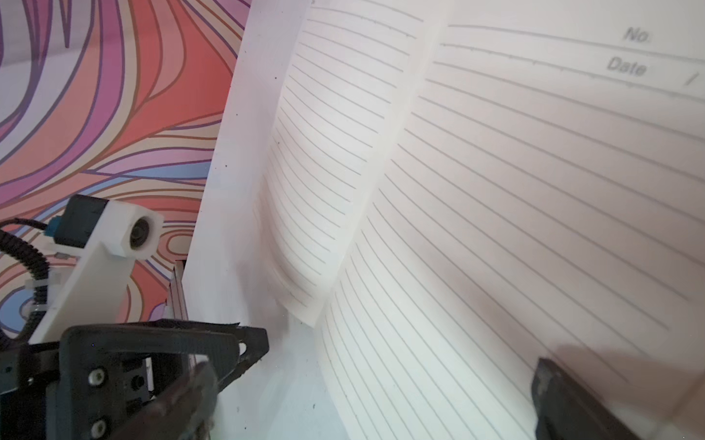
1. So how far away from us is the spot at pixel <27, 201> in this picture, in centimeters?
45.9 cm
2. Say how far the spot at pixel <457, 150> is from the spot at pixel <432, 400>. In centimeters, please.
9.9 cm
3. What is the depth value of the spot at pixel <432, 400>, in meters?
0.140 m
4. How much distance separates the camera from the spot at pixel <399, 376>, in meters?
0.157 m
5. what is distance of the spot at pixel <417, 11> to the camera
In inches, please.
6.6 in
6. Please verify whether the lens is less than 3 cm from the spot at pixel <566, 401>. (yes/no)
no
